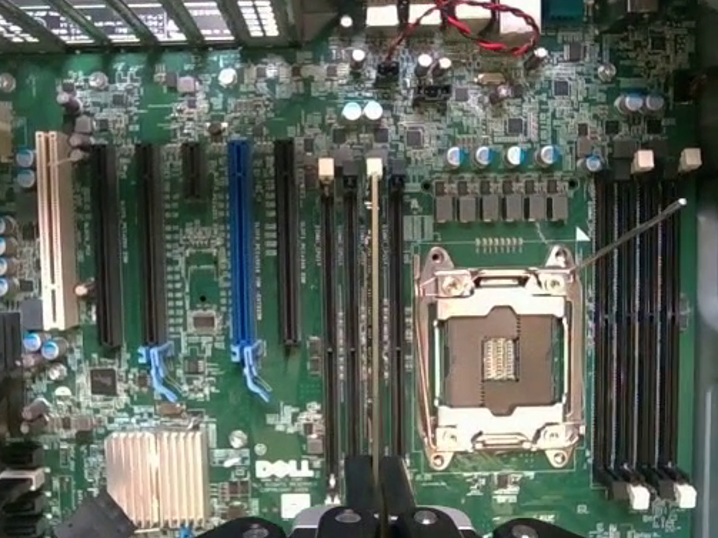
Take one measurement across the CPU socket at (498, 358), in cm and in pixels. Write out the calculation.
Physical span ~ 8.4 cm
Edge pixels: (498, 269), (500, 452)
Span in the image = sqrt((500 - 498)**2 + (452 - 269)**2) = 183 px
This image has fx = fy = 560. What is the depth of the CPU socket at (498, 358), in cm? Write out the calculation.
Distance = focal length * physical span / span in the image = 560 * 8.4 / 183 = 25.7 cm
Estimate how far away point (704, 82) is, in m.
0.242
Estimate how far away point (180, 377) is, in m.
0.260
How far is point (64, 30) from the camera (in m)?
0.231
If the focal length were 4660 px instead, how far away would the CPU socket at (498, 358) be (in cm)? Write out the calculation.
Distance = focal length * physical span / span in the image = 4660 * 8.4 / 183 = 213.9 cm
